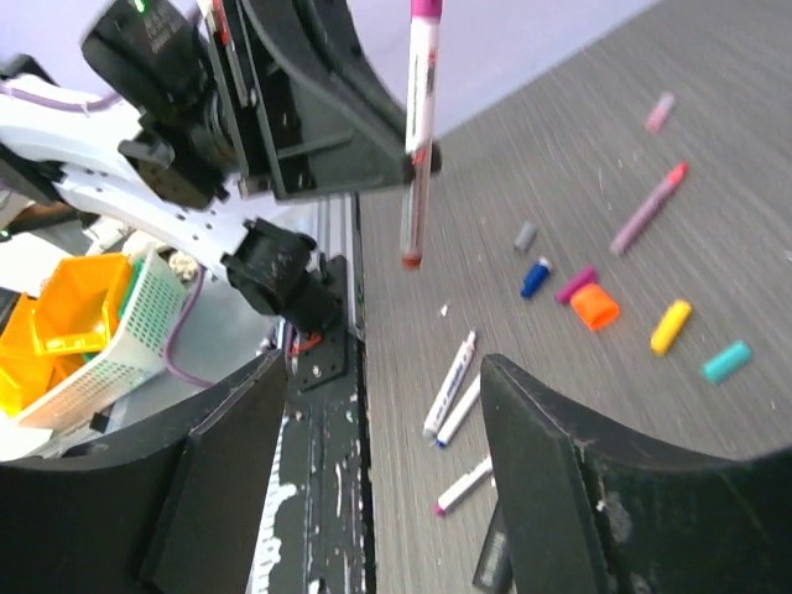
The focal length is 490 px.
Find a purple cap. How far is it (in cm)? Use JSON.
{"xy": [587, 275], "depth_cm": 42.0}
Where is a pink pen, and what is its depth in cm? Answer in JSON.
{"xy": [628, 234], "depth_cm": 42.7}
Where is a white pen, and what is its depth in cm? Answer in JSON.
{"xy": [452, 383], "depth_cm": 44.0}
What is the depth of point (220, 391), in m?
0.11
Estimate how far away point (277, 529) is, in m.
0.47
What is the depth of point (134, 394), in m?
0.79
